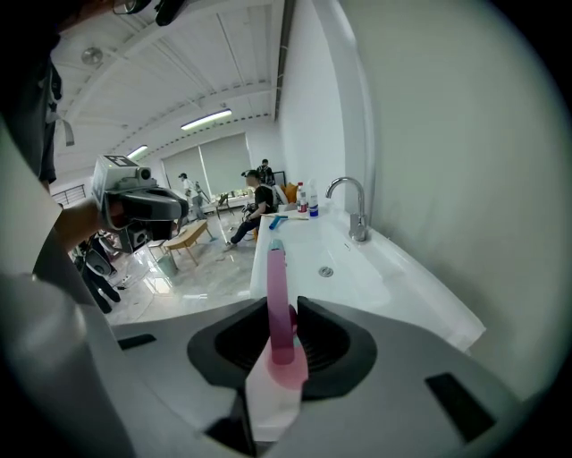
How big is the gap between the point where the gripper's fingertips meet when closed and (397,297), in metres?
0.38

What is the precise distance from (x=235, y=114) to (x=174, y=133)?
1.90m

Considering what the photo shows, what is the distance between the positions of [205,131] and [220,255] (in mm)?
4071

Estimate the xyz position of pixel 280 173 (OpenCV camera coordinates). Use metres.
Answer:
(-0.140, -1.802, 3.964)

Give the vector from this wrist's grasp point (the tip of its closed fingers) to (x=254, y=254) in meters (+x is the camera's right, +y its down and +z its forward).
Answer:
(-0.449, 0.294, 1.864)

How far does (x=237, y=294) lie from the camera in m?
1.34

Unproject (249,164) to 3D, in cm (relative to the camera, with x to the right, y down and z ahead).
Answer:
(-109.6, -211.2, 390.3)

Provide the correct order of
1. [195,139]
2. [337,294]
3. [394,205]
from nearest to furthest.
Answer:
[337,294] < [394,205] < [195,139]

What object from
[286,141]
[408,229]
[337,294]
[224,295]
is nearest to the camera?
[337,294]

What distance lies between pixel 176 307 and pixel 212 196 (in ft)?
13.06

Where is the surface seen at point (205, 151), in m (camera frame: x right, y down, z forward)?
(-2.588, -2.595, 3.632)

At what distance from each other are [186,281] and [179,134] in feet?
14.15

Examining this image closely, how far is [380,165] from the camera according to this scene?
590 millimetres

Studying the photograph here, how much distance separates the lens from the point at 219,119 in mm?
2929

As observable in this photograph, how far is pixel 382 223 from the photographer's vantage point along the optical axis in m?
0.67

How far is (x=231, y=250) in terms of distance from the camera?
2127 mm

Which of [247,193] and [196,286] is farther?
[247,193]

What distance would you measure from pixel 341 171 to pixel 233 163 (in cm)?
414.8

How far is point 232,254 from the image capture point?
79.77 inches

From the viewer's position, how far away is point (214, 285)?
1.46 metres

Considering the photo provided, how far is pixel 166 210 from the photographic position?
14.3 cm

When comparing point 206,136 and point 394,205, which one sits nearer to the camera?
point 394,205

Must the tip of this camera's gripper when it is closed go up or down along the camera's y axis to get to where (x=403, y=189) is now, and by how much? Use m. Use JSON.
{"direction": "up", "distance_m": 0.243}

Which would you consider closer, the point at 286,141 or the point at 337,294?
the point at 337,294

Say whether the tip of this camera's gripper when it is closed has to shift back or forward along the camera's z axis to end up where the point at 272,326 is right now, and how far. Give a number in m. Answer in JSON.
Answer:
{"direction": "back", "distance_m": 0.025}

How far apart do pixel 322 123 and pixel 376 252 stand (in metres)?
0.90

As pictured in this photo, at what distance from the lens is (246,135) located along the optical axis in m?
3.49
